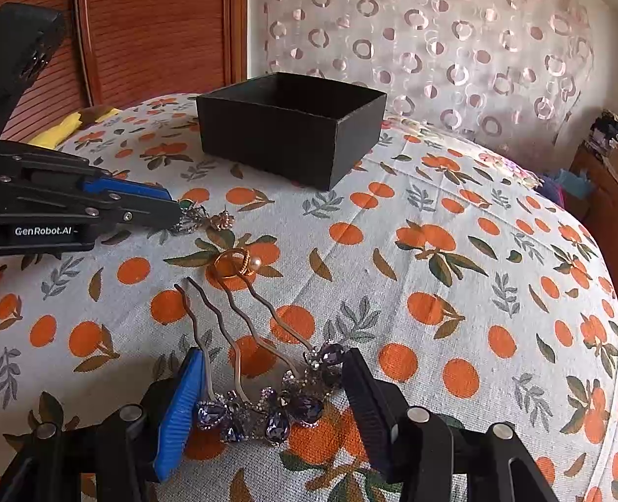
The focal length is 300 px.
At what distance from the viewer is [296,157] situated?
0.21 metres

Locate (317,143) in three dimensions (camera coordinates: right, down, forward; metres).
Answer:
(0.007, -0.073, 0.198)

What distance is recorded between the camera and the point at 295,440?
0.326 feet

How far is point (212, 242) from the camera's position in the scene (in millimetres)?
172

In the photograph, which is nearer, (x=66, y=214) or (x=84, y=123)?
(x=66, y=214)

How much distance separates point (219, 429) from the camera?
9.7 centimetres

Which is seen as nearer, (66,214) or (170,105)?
(66,214)

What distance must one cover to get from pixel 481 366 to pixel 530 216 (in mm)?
204

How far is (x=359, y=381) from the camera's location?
0.300 feet

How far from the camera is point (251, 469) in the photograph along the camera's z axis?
0.290 ft

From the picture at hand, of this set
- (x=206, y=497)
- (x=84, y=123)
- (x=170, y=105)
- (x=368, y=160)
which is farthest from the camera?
(x=84, y=123)

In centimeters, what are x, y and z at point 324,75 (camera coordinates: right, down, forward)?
(14.8, -127.8, 193.6)

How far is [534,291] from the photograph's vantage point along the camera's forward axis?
0.17 metres

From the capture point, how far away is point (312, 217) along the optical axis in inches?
7.77

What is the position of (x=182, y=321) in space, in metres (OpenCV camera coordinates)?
(-0.060, 0.033, 0.132)

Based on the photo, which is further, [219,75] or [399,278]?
[219,75]

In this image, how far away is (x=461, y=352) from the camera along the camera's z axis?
0.439ft

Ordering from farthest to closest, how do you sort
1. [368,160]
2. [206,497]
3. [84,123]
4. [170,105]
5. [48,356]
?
[84,123] → [170,105] → [368,160] → [48,356] → [206,497]

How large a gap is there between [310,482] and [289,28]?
2408 millimetres

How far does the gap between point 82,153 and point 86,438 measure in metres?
0.34

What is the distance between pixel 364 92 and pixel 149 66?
3.156ft

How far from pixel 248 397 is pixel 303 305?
0.174 feet

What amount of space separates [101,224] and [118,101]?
975 mm
